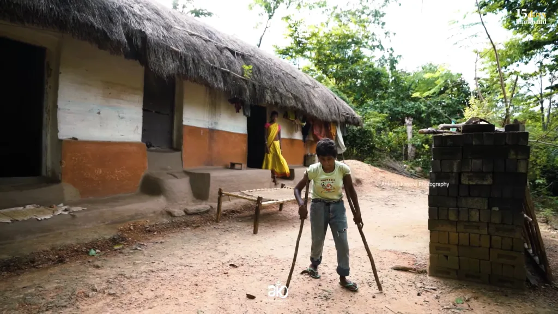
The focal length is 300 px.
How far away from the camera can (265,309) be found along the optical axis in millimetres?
2350

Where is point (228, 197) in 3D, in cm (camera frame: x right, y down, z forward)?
(-102, 81, 597)

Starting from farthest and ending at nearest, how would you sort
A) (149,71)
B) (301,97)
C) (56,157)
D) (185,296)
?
(301,97), (149,71), (56,157), (185,296)

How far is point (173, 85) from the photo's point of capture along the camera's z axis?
20.0 ft

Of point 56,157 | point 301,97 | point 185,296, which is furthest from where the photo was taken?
point 301,97

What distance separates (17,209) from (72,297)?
1876 millimetres

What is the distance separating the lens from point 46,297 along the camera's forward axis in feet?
8.05

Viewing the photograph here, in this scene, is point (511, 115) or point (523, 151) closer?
point (523, 151)

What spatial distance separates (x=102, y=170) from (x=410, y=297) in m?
4.41

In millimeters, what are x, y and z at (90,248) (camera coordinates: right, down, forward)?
(-2263, 1104, 3600)

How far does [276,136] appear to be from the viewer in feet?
23.8

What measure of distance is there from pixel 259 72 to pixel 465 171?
15.9 feet

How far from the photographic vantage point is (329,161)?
8.80 feet

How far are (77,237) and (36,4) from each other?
2.71m

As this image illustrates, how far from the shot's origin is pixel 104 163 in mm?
4582

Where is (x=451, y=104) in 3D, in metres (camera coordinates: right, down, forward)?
(7.82, -2.36, 13.58)

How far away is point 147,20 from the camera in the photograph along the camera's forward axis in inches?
187

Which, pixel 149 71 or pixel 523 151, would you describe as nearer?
pixel 523 151

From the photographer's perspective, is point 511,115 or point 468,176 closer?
point 468,176

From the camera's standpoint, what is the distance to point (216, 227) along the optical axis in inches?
194

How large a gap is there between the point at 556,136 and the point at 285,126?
21.2 ft

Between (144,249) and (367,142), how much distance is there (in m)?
11.8

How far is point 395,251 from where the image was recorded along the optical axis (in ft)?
12.6
